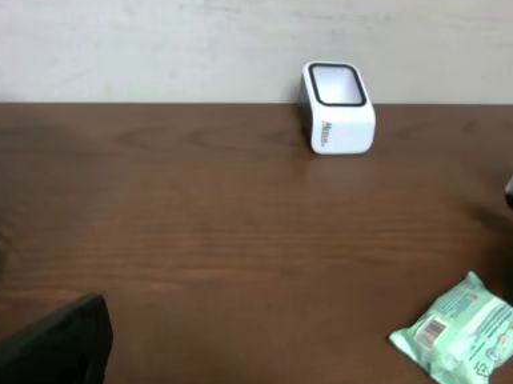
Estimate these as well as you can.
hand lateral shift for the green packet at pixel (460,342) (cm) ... right: 11.9
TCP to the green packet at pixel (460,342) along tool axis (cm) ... 18.0
